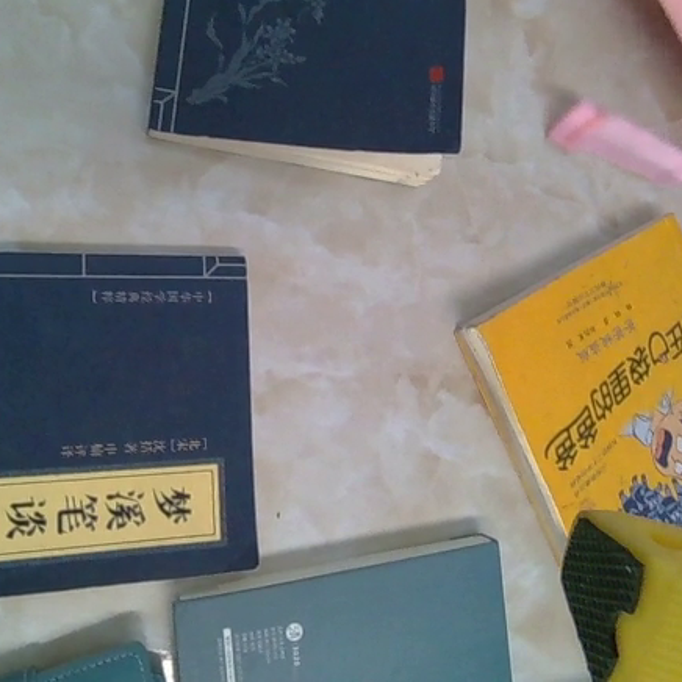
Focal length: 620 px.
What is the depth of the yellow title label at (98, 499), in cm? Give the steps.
Real size ≈ 3.0 cm
Opposite edges: (96, 472), (102, 551)
Size in the image = √((102 - 96)² + (551 - 472)²) = 79 px
Depth = focal length × real size / size in the image = 620 × 3.0 / 79 = 23.5 cm
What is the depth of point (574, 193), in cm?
32.2
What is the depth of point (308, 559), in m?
0.27
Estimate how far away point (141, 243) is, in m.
0.26
